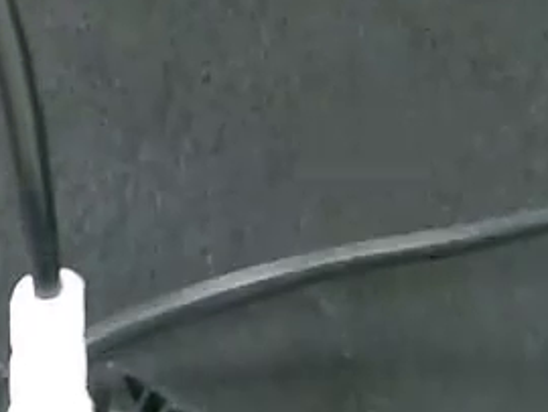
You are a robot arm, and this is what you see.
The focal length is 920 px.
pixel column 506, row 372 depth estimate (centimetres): 17
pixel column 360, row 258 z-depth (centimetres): 18
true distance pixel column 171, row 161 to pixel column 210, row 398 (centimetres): 5
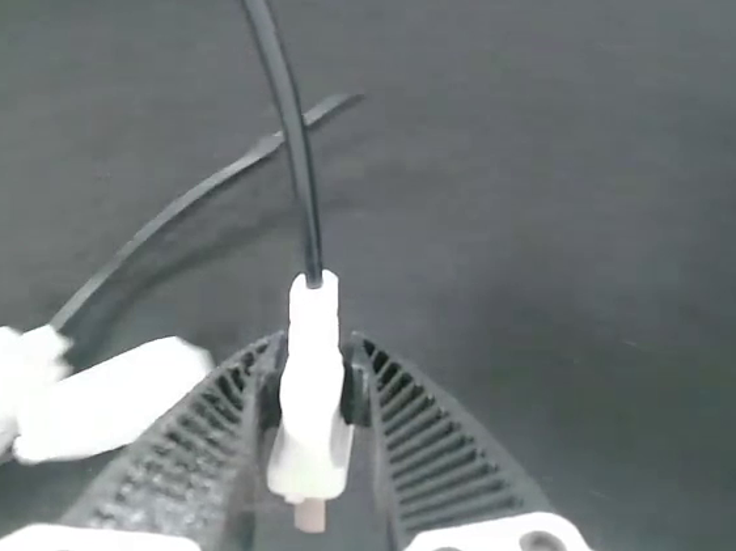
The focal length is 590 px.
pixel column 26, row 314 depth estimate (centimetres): 21
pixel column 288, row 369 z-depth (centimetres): 12
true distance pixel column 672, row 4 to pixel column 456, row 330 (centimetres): 14
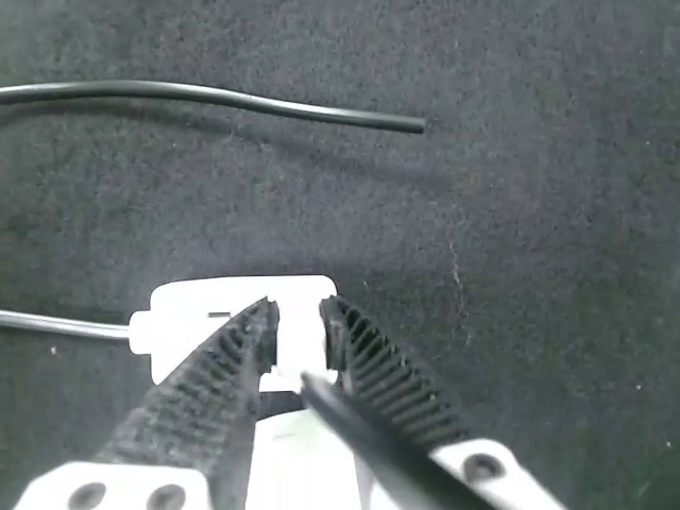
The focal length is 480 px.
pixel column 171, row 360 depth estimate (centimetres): 13
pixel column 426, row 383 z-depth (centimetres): 10
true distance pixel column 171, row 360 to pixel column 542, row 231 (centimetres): 10
